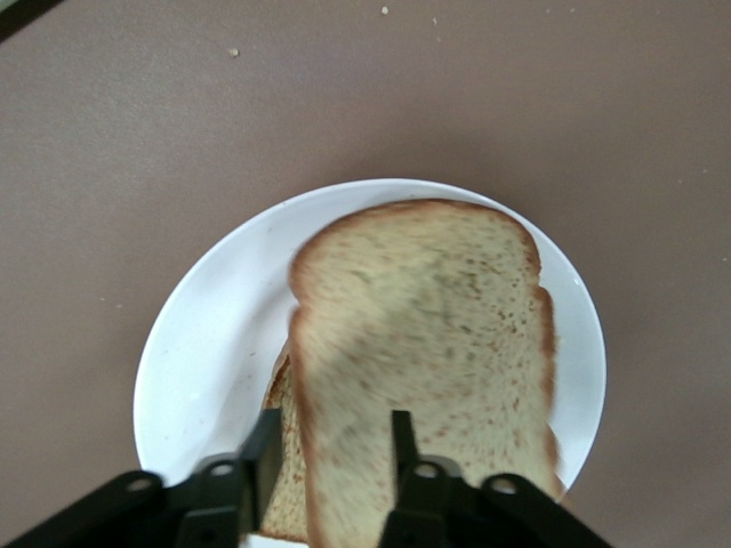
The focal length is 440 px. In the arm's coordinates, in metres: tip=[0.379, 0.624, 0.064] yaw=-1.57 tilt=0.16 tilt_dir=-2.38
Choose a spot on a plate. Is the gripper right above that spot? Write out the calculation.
Plate: pixel (218, 332)
Where the gripper would land: (337, 418)
Error right in the picture ≈ -0.051 m
Error up in the picture ≈ 0.025 m
Picture right, in the arm's axes = (cos(yaw), sin(yaw)) = (cos(-1.57), sin(-1.57)) = (0.001, -1.000)
Picture up, in the arm's axes = (-sin(yaw), cos(yaw)) = (1.000, 0.001)
Move = error right × picture right + error up × picture up = -0.051 × (0.001, -1.000) + 0.025 × (1.000, 0.001) = (0.025, 0.051) m
New position = tip + move = (0.379, 0.624) + (0.025, 0.051) = (0.404, 0.675) m
Length of the move = √(0.025² + 0.051²) = 0.057 m
Lined up (within 0.02 m)? 0.057 ≥ 0.02, so no
